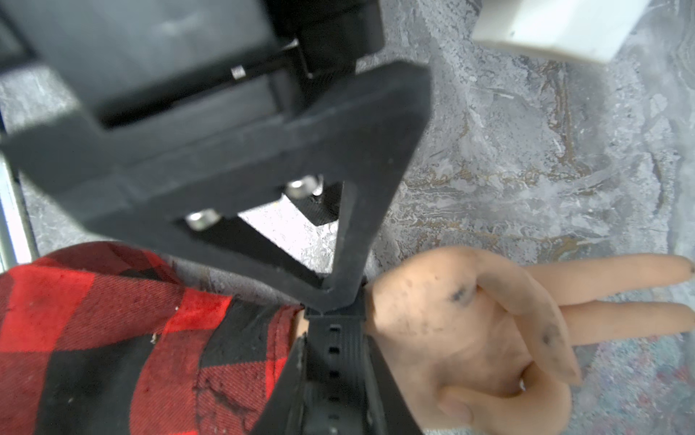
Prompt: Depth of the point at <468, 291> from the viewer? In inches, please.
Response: 4.0 inches

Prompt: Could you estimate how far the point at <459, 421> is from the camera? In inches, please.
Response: 4.3 inches

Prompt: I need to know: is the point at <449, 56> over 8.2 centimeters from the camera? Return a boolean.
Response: True

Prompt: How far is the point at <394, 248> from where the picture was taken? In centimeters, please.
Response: 16.7 centimeters

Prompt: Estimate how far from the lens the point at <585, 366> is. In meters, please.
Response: 0.169 meters

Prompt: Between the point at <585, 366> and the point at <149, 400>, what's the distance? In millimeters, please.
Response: 268 millimeters

